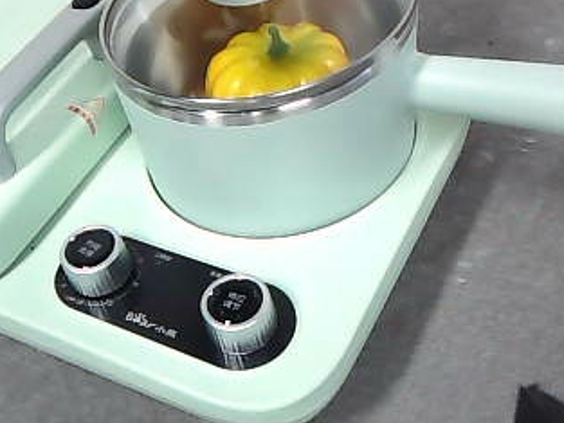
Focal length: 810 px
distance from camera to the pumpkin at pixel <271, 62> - 43.6 centimetres.
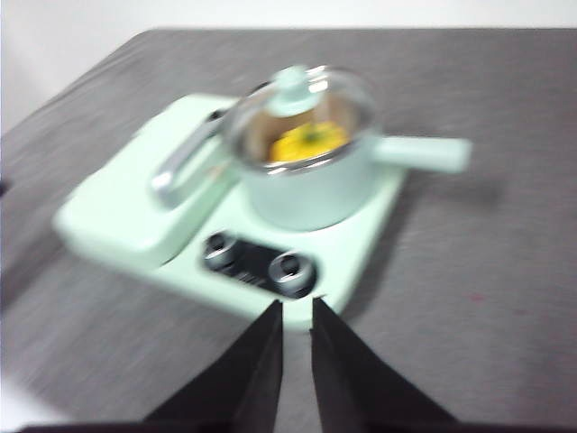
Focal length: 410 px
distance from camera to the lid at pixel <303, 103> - 38.5 centimetres.
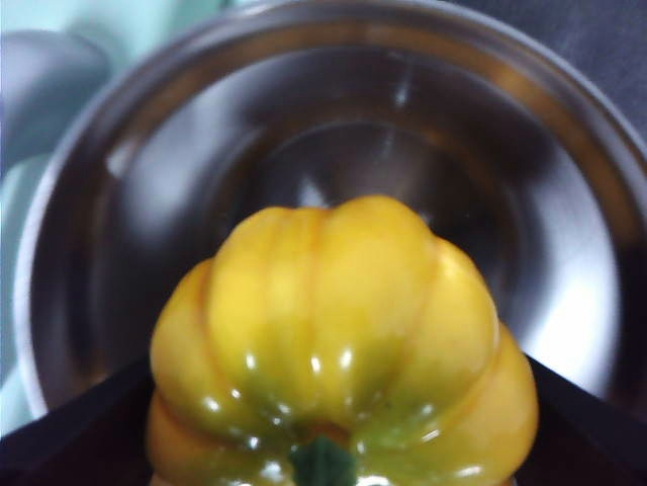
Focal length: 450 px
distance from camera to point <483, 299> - 8.6 centimetres.
